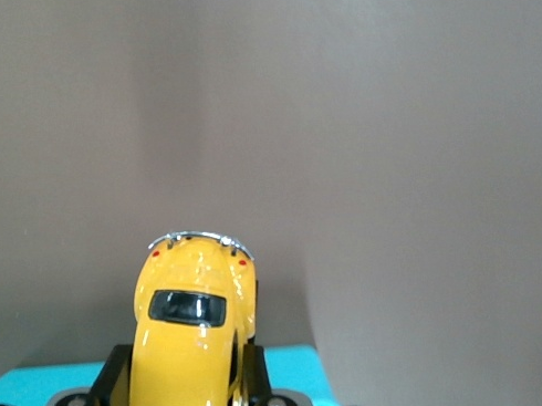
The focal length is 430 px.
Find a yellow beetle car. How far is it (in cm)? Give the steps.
Pixel: (197, 284)
Opposite edges: (133, 353), (241, 359)
Size in pixels = sqrt((241 - 133)^2 + (359 - 353)^2) = 108 px
Actual size: about 3.7 cm
Distance = focal length * actual size / size in pixels = 430 * 3.7 / 108 = 14.7 cm
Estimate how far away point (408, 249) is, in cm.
34.7
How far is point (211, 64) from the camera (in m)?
0.342
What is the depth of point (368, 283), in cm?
35.6
